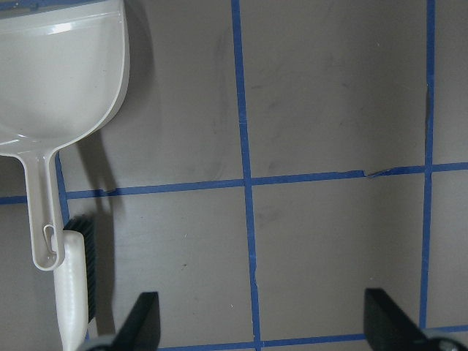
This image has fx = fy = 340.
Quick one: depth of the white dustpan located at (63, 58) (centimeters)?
about 41.4 centimeters
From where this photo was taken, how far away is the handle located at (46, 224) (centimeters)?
about 36.4 centimeters
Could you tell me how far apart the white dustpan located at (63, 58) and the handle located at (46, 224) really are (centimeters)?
about 20.3 centimeters
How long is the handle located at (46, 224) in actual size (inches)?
about 5.0 inches
